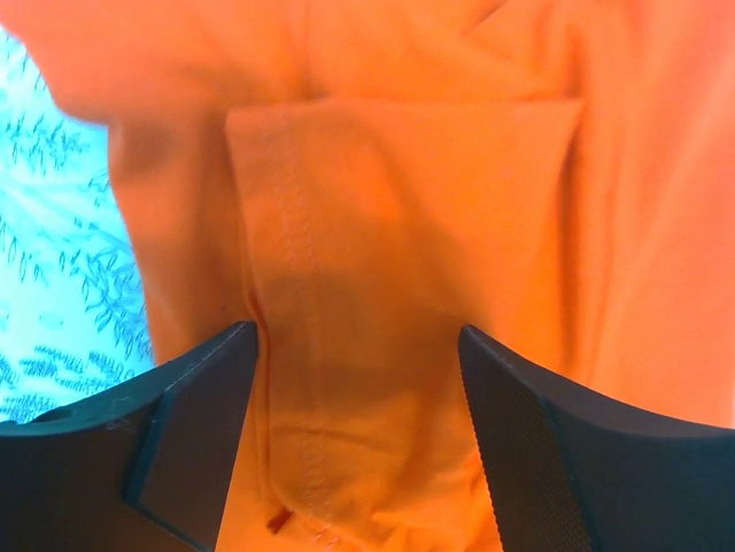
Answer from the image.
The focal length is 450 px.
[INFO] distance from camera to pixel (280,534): 16.5 cm
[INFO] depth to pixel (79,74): 13.1 cm
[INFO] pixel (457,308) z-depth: 14.6 cm
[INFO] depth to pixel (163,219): 13.9 cm
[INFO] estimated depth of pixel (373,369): 15.1 cm
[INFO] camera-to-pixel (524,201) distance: 13.9 cm
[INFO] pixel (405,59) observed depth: 13.4 cm
